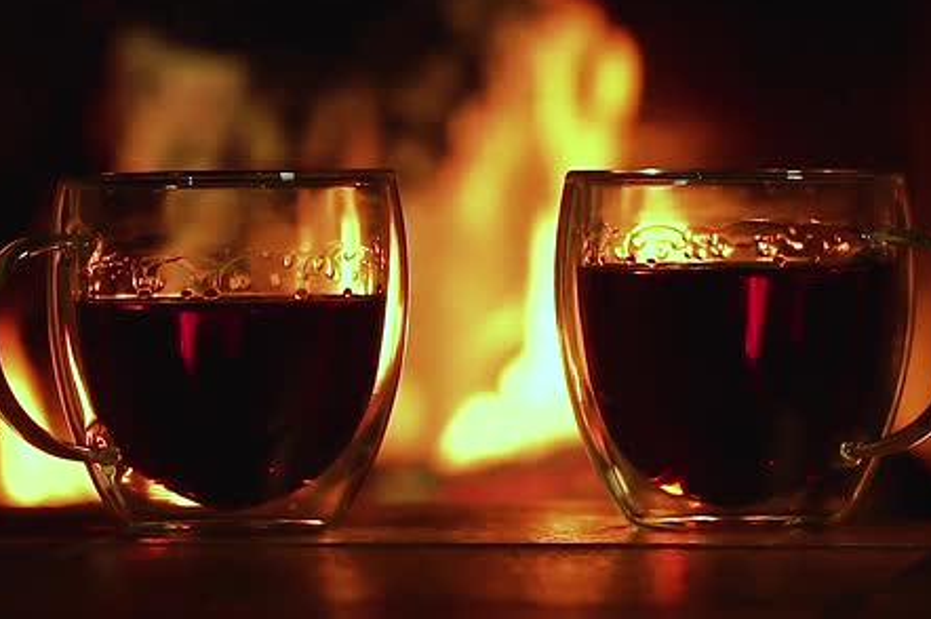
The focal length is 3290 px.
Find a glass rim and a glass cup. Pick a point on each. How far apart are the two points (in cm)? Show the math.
Glass rim: at (731, 177), depth ≈ 86.5 cm
Glass cup: at (213, 340), depth ≈ 86.1 cm
Difference in the image plane ≈ 14.3 cm
Depth difference = 86.5 − 86.1 = 0.4 cm
Straight-line distance = √(difference in the image plane² + depth difference²) = √(14.3² + 0.4²) = 14.3 cm
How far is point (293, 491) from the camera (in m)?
0.88
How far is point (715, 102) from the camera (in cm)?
125.6
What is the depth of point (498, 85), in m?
1.27
